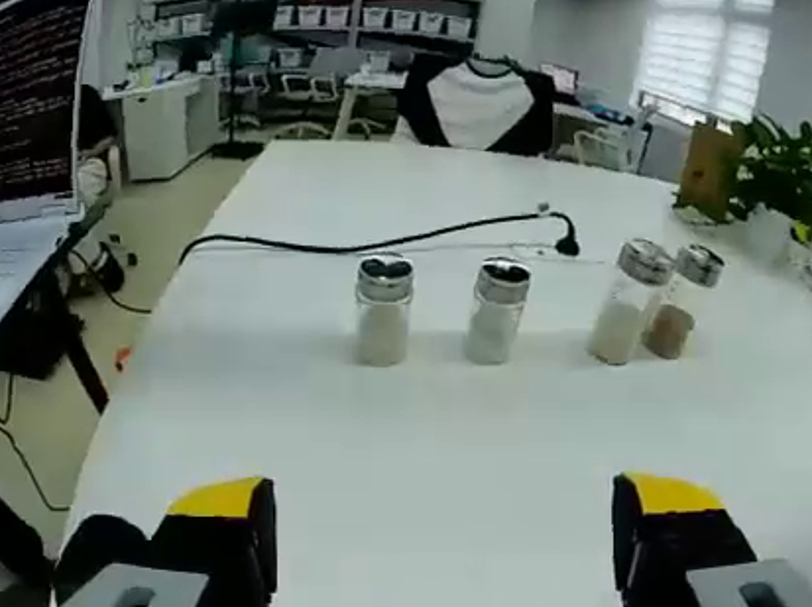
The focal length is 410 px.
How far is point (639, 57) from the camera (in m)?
3.418
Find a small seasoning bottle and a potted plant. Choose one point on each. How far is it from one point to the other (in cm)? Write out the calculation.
Small seasoning bottle: at (384, 275), depth ≈ 31.3 cm
Potted plant: at (791, 177), depth ≈ 68.8 cm
Gap across the image ≈ 89.3 cm
Depth gap = 68.8 − 31.3 = 37.5 cm
Straight-line distance = √(gap across the image² + depth gap²) = √(89.3² + 37.5²) = 96.9 cm
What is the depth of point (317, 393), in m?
0.316
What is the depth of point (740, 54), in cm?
215.4
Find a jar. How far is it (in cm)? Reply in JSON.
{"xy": [641, 274], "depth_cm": 34.7}
